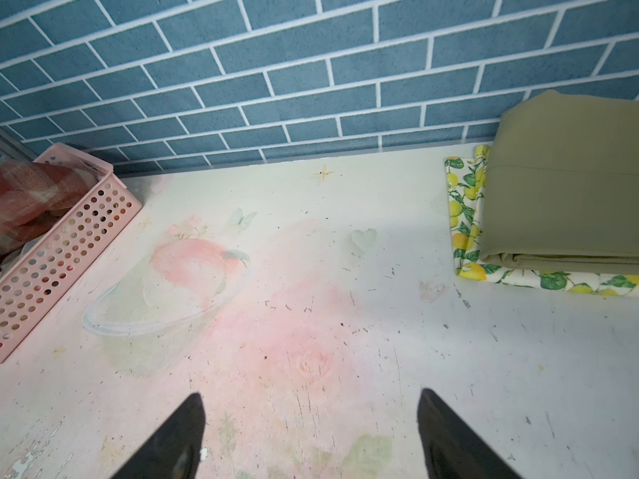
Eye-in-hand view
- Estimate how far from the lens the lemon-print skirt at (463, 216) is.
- Approximately 34.4 cm.
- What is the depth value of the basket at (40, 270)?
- Approximately 38.7 cm.
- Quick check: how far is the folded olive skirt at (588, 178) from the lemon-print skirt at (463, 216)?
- Approximately 11.3 cm.
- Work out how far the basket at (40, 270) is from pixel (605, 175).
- Approximately 71.9 cm.
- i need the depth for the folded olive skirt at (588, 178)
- Approximately 28.7 cm.
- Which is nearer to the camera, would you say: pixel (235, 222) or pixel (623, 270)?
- Pixel (623, 270).
